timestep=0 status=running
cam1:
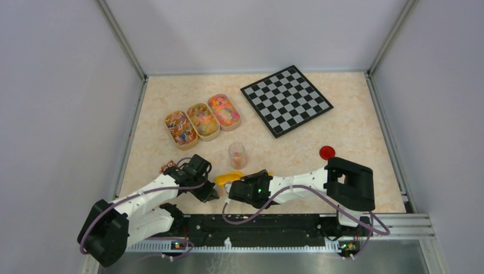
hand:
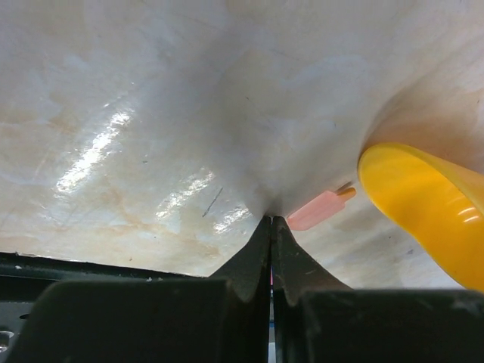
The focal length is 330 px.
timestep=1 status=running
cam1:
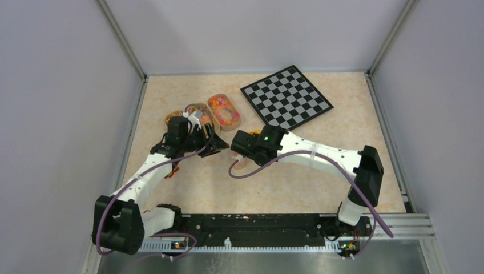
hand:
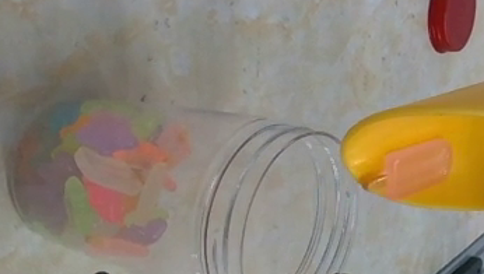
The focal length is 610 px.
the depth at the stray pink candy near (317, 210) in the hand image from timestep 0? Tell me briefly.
15.1 cm from the camera.

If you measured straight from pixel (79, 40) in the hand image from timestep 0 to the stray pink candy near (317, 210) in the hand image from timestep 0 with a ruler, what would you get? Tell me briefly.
~11.5 cm

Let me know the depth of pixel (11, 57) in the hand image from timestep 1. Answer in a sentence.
It's 23.2 cm away.

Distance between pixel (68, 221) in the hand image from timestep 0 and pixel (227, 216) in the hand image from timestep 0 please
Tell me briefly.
5.7 cm or so.

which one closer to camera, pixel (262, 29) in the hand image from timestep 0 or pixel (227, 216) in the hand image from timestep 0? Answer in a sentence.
Pixel (262, 29) in the hand image from timestep 0 is nearer.

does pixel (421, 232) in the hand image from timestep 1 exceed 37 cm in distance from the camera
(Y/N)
Y

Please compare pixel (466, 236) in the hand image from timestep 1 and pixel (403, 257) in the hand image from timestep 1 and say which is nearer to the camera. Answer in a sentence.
The closer one is pixel (403, 257) in the hand image from timestep 1.

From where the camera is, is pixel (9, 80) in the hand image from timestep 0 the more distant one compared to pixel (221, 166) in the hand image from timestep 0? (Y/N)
N

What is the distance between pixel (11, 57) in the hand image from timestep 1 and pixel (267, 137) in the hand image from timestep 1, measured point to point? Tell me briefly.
11.2 cm

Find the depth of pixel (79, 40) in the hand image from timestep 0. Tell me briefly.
6.9 cm from the camera.

